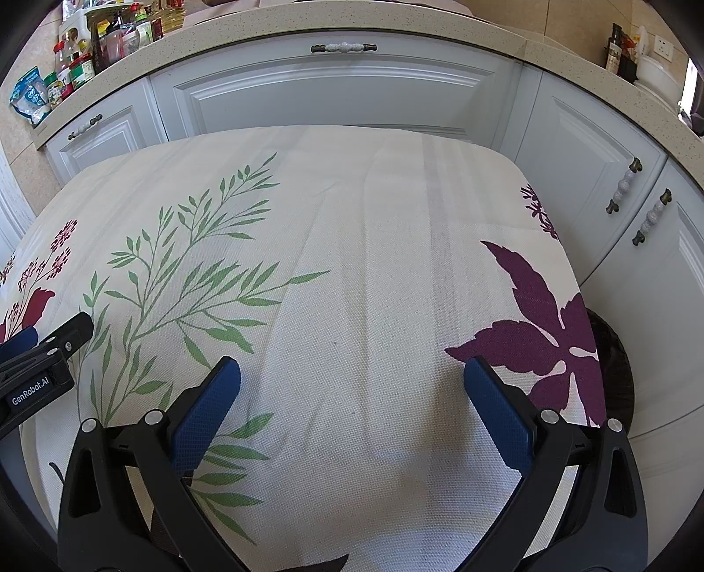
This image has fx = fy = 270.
- Tell me how far into the scene the surface at column 292, row 507 sits, measured from the camera. Say it as you would aloud.
- eight centimetres
- Tell me how far into the scene the surface at column 394, row 492 sits, measured from the camera. Say it as you would aloud.
- eight centimetres
- Tell me how far into the scene the surface at column 449, row 201 sits, measured from the camera. Say it as you would aloud.
- eighteen centimetres
- Tell me how far into the scene the surface at column 288, row 246 sits, measured from the camera. Say it as you would aloud.
- fifteen centimetres
